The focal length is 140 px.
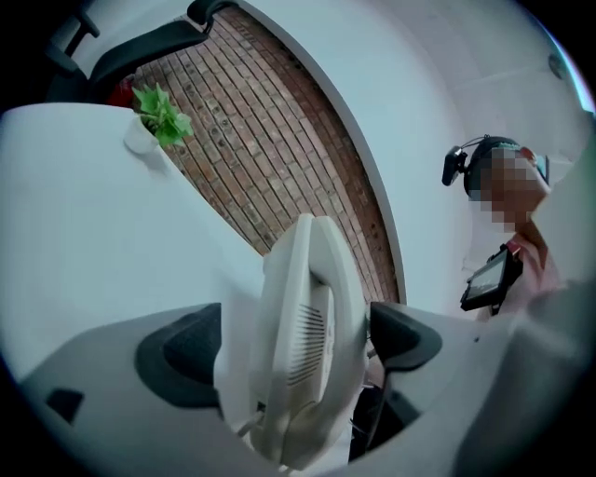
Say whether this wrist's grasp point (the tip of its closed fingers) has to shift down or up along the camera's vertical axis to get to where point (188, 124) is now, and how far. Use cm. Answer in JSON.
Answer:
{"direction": "up", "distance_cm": 23.0}

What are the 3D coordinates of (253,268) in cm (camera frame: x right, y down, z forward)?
(-12.6, 8.8, 37.9)

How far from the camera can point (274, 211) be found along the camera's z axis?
66.4 centimetres

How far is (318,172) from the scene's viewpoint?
2.199 feet

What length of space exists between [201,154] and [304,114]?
0.533 meters

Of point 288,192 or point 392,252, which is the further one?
point 392,252

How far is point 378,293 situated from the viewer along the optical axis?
1.036 meters

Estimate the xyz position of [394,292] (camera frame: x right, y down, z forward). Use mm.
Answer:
(875, 500, 1095)

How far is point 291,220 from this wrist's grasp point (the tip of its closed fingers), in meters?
0.604

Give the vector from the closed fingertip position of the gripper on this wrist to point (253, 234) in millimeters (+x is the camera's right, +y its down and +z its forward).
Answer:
(-226, -69, 555)

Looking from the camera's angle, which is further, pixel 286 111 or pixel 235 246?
pixel 286 111

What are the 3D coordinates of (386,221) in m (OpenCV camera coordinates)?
(0.527, -0.098, 0.767)

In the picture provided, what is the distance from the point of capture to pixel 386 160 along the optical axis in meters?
0.594

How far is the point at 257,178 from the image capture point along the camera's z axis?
23.88 inches

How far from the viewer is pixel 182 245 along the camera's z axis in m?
0.171

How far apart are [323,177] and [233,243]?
554 mm

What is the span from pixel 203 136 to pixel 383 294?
5.297 feet

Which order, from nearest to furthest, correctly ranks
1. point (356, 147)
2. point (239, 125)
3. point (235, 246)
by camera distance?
1. point (235, 246)
2. point (239, 125)
3. point (356, 147)

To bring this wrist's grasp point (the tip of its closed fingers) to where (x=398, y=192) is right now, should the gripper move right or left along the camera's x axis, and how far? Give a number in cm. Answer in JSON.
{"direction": "right", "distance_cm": 53.5}

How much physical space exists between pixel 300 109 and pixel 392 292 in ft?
4.950

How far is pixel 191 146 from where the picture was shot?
48.8 cm

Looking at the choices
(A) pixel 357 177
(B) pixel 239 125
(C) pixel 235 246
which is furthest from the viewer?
(A) pixel 357 177

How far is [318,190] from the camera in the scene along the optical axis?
2.278 ft

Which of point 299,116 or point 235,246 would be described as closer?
point 235,246

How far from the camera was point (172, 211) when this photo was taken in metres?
0.175

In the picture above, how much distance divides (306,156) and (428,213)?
90.7 cm

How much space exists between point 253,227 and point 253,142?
40.6cm
